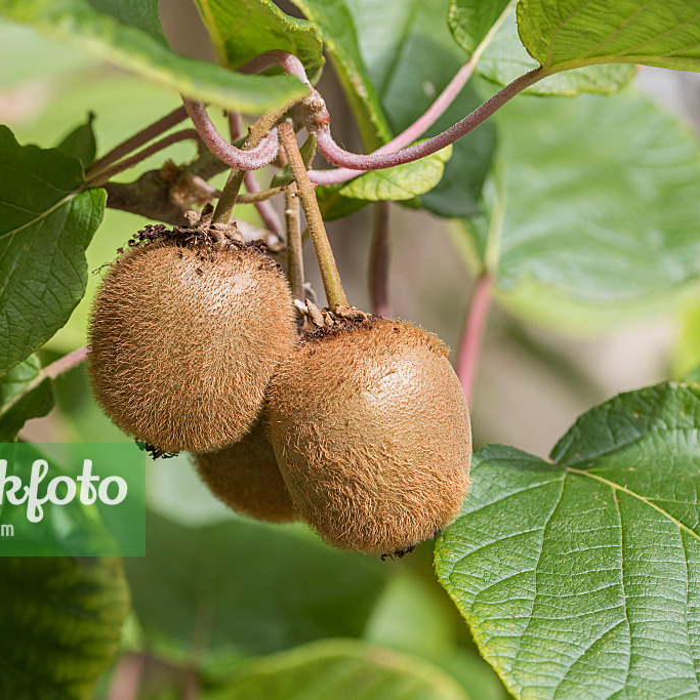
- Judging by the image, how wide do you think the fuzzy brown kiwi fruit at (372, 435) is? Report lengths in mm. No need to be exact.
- 48 mm
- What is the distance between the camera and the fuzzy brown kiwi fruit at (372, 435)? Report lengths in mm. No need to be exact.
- 280 mm
